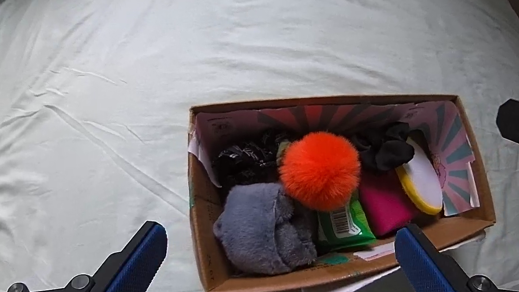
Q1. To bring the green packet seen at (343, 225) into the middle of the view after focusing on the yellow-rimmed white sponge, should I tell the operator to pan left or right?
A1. Left

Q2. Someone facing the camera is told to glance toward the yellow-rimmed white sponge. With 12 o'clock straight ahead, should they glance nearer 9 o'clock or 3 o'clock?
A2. 9 o'clock

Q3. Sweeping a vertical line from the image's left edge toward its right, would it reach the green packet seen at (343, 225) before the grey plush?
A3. No

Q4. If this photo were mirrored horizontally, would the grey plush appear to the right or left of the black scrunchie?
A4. Right

